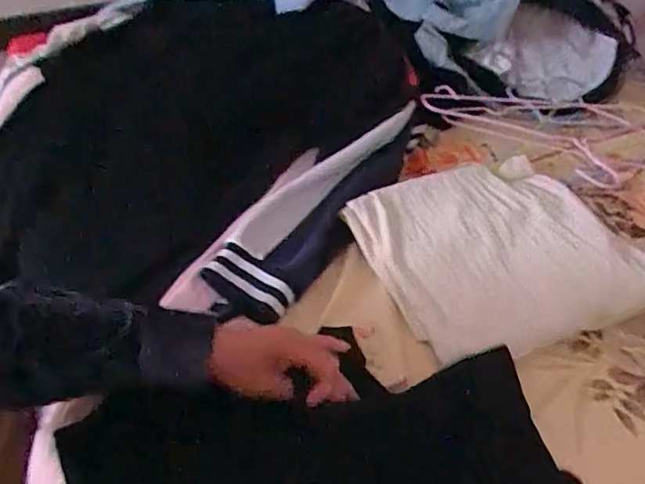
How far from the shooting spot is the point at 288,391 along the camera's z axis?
0.442 metres

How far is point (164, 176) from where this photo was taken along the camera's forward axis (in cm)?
89.6

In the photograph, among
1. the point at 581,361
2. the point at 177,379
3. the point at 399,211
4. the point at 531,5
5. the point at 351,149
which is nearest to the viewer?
the point at 177,379

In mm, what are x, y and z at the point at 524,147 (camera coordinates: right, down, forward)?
(301, -141, 797)

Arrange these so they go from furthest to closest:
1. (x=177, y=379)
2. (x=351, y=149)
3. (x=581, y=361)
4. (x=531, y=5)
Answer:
1. (x=531, y=5)
2. (x=351, y=149)
3. (x=581, y=361)
4. (x=177, y=379)

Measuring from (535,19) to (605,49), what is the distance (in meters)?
0.152

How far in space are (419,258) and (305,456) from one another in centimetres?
23.7

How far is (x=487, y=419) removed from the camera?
1.433ft

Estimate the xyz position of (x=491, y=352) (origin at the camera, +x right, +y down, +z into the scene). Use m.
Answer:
(0.152, 0.099, 0.480)

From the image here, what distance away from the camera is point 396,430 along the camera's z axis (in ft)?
1.452

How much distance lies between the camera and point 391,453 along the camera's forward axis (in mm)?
440

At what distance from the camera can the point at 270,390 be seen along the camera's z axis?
44.1 cm

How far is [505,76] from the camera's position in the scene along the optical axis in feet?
3.092

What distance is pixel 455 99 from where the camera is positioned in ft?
2.678

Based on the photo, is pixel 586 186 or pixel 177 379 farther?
pixel 586 186

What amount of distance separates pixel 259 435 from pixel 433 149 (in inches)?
21.09

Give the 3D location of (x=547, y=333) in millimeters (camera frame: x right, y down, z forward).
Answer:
(223, 91, 529)

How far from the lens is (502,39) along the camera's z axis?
90.5cm

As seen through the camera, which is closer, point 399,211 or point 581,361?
point 581,361

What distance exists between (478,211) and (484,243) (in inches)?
2.03

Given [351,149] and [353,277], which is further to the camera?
[351,149]

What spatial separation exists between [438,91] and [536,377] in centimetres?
48.0

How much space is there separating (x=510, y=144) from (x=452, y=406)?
543 millimetres
